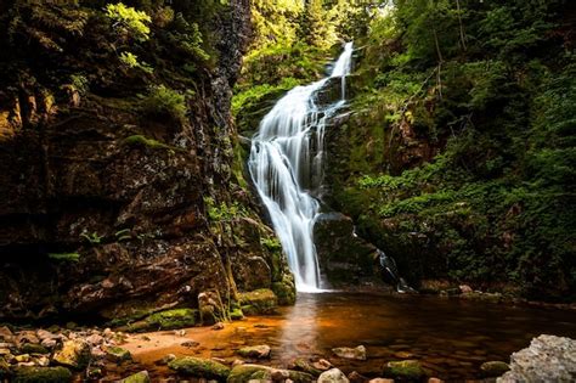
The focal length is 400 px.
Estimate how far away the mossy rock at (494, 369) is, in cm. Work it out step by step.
Endpoints: (479, 369), (509, 368)
Real size: about 35.9 cm
Apparent size = sqrt((509 - 479)^2 + (369 - 368)^2) = 30 px
Depth = focal length * real size / apparent size = 400 * 35.9 / 30 = 478.7 cm
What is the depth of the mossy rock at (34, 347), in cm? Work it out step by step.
Endpoints: (19, 348), (50, 349)
Real size: about 36.2 cm
Apparent size = sqrt((50 - 19)^2 + (349 - 348)^2) = 31 px
Depth = focal length * real size / apparent size = 400 * 36.2 / 31 = 467.1 cm
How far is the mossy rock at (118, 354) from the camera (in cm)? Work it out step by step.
Endpoints: (105, 352), (131, 356)
Real size: about 32.2 cm
Apparent size = sqrt((131 - 105)^2 + (356 - 352)^2) = 26 px
Depth = focal length * real size / apparent size = 400 * 32.2 / 26 = 495.4 cm
